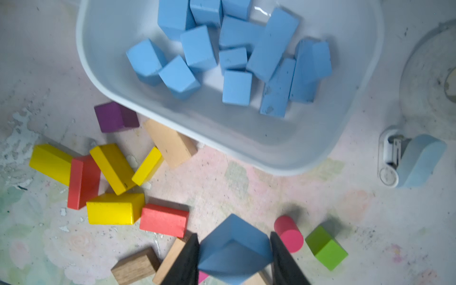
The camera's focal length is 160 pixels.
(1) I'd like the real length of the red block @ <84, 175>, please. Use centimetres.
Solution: 6.2
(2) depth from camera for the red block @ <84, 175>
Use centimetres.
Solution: 19.5
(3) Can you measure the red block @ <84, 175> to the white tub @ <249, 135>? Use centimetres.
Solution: 20.8
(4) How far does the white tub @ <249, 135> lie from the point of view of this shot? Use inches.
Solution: 8.2
